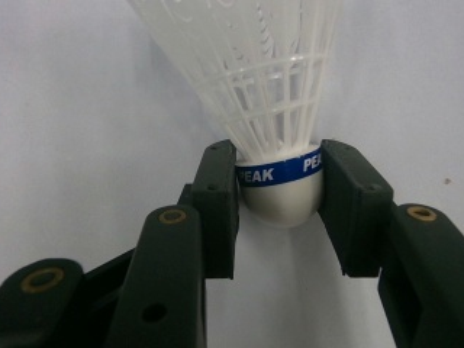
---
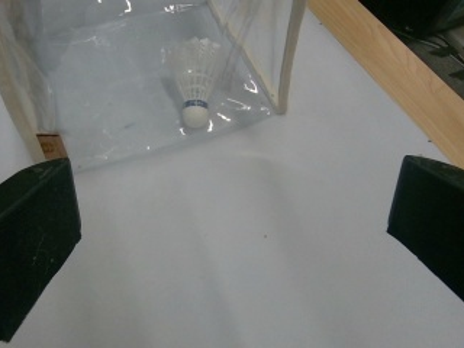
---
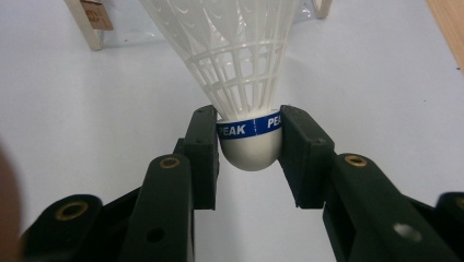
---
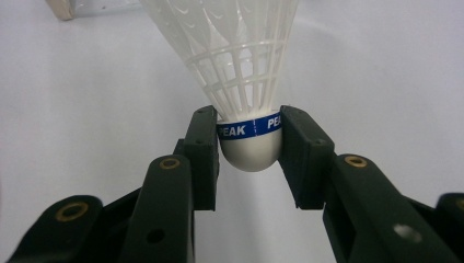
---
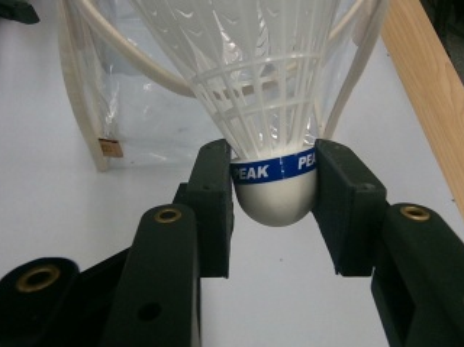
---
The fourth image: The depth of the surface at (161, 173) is 6.9 cm.
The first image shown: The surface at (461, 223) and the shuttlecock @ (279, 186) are 7.3 cm apart.
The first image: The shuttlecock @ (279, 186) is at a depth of 8.6 cm.
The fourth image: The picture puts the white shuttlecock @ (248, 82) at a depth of 8.4 cm.
